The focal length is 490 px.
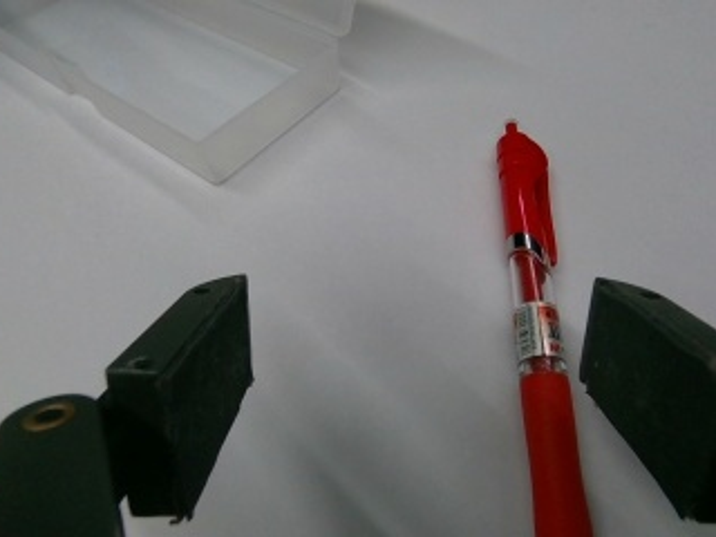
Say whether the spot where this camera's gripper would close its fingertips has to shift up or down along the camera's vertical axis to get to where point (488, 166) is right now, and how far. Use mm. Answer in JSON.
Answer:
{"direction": "up", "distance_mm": 42}

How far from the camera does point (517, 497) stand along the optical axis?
0.108 m

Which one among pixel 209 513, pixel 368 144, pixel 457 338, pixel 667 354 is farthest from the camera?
pixel 368 144

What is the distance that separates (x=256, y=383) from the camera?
0.418 ft

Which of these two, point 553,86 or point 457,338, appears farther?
point 553,86

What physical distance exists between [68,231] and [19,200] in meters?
0.028

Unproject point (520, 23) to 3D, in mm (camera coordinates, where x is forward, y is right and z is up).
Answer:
(216, 73, 111)

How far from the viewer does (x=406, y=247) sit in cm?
15.0

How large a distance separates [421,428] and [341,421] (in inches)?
0.78

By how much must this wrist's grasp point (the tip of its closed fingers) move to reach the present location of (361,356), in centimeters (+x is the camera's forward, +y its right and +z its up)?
(1.8, -1.0, -1.7)

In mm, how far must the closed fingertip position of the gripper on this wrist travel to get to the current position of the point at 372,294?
29

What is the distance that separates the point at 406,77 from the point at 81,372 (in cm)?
15.7

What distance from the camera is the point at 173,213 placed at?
164 millimetres

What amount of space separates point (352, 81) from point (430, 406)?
137mm

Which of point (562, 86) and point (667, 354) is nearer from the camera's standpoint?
point (667, 354)

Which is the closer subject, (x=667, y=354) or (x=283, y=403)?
(x=667, y=354)

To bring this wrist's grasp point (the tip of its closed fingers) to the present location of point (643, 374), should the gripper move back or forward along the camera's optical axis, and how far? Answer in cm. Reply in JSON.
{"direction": "back", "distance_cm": 3.6}

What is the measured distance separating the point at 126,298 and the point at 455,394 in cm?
9.9

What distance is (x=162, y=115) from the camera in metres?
0.194

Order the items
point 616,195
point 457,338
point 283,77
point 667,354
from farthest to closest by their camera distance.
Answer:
point 283,77 → point 616,195 → point 457,338 → point 667,354

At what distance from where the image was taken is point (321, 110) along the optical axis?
189 mm

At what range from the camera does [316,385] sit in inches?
4.97

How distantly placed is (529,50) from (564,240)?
0.335 ft

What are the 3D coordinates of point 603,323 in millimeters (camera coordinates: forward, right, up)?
(87, 44, -10)

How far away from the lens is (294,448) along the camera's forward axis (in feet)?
0.385

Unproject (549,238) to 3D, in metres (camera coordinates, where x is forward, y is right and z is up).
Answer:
(0.142, 0.056, 0.009)

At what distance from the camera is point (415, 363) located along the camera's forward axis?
0.128 m
